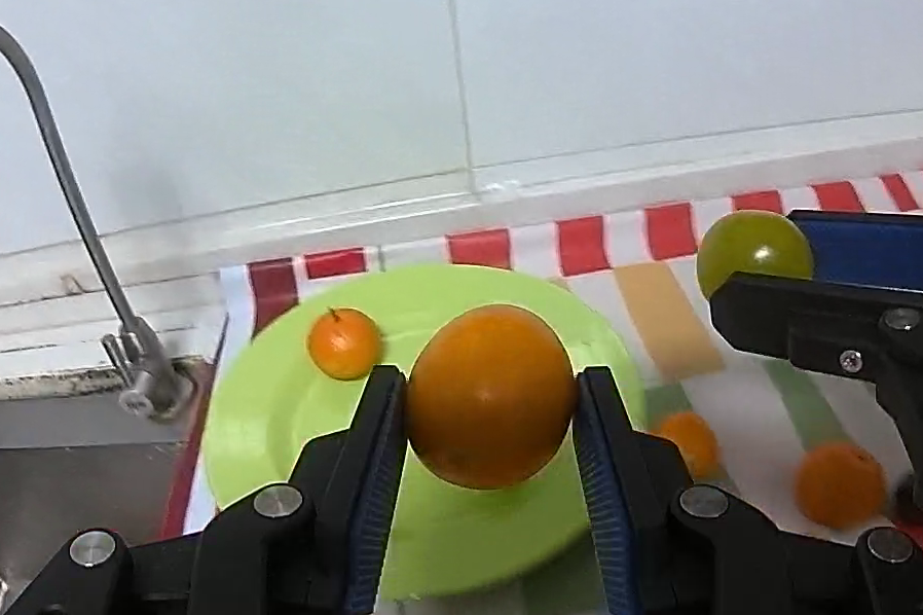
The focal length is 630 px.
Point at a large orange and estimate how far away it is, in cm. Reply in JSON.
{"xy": [493, 381], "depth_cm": 10.9}
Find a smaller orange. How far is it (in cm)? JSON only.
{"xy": [842, 493], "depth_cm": 21.3}
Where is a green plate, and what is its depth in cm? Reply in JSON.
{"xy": [453, 539], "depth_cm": 24.0}
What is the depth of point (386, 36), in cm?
36.1
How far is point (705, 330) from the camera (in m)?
0.350
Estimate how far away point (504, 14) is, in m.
0.366
